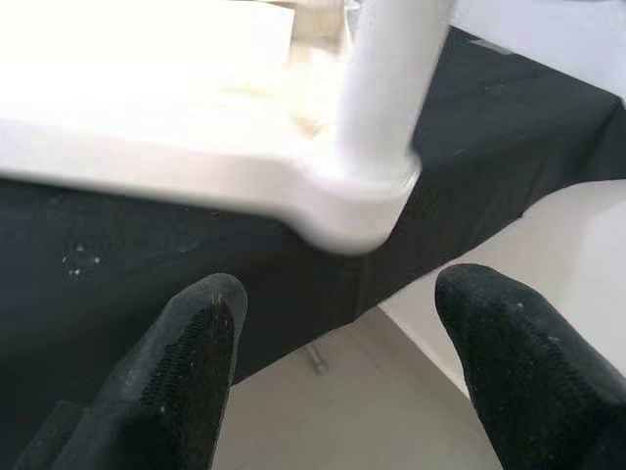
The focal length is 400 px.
(1) If I drew a straight line from pixel 156,289 to pixel 272,215, how long would it be?
A) 4.6 in B) 3.0 in
Solution: B) 3.0 in
(2) How far are pixel 544,163 and pixel 189,379 from each other?
A) 9.2 in B) 4.6 in C) 18.2 in D) 36.0 in
Solution: C) 18.2 in
(3) How far is pixel 189,379 from where the picture was taken?
A) 1.6 in B) 2.6 in C) 4.4 in D) 0.9 in
Solution: B) 2.6 in
(4) Need the farther of pixel 281,236 and pixel 544,163 from the camera.
A) pixel 544,163 B) pixel 281,236
Solution: A) pixel 544,163
(5) Could you estimate how much farther pixel 272,215 is from the camera than pixel 571,403?
A) 7.0 in B) 3.9 in
Solution: A) 7.0 in
(6) Who is nearer to the camera, pixel 593,244 or pixel 156,289?
A) pixel 156,289 B) pixel 593,244
Solution: A) pixel 156,289
(7) Pixel 571,403 is how far from pixel 593,244?
A) 42.1 in B) 24.1 in
Solution: B) 24.1 in
